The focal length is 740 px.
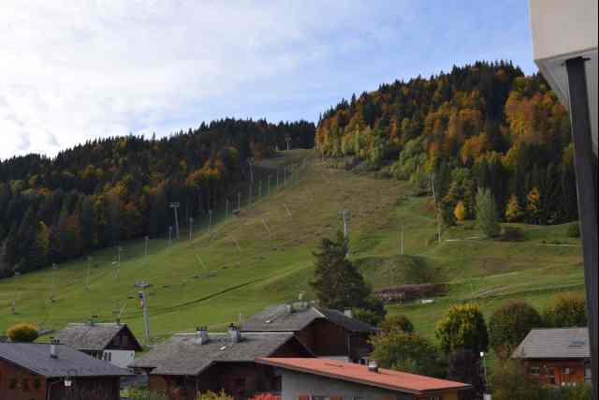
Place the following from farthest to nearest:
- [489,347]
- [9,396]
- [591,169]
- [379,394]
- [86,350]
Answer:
[86,350]
[489,347]
[9,396]
[379,394]
[591,169]

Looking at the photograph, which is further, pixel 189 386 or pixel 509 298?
pixel 509 298

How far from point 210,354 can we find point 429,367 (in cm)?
1596

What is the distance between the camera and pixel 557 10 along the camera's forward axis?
8.00 metres

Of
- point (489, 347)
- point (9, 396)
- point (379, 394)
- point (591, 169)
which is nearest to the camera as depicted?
point (591, 169)

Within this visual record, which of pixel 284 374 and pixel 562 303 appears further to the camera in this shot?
pixel 562 303

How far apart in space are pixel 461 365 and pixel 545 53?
42897 mm

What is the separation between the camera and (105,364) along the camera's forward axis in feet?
165

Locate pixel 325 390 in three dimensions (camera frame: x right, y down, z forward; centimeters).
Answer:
(119, 881, 3422)

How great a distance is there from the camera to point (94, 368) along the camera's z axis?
48.6 m

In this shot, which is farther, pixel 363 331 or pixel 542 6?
pixel 363 331

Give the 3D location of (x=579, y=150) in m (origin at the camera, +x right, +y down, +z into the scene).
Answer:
(3.05, -0.54, 8.04)

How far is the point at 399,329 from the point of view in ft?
179

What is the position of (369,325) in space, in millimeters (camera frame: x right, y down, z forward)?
(6326, 11378, 66938)

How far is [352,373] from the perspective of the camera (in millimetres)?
33938

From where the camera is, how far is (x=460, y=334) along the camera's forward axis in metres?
57.3

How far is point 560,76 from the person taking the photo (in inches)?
340

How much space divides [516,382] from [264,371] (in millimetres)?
19428

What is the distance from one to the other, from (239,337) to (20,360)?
52.8 feet

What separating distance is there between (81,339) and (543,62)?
231 feet

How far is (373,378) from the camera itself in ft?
107

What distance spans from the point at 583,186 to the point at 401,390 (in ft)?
79.8

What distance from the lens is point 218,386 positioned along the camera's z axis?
5334 centimetres
